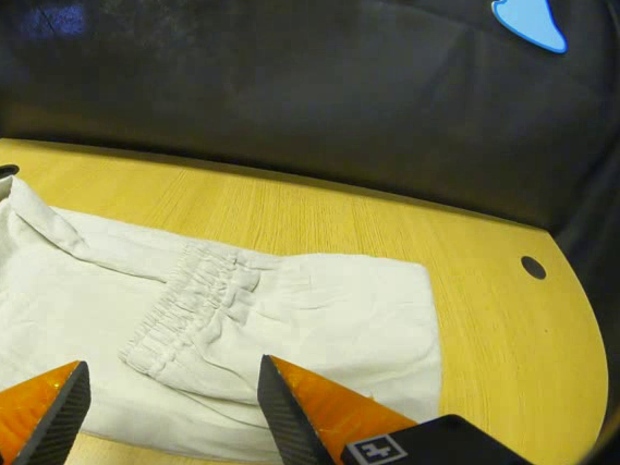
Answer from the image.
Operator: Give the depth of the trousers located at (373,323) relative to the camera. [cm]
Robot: Around 13.5 centimetres
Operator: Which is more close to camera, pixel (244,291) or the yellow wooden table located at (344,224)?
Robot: Pixel (244,291)
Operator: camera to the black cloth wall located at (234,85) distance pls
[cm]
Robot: Around 20.3 centimetres
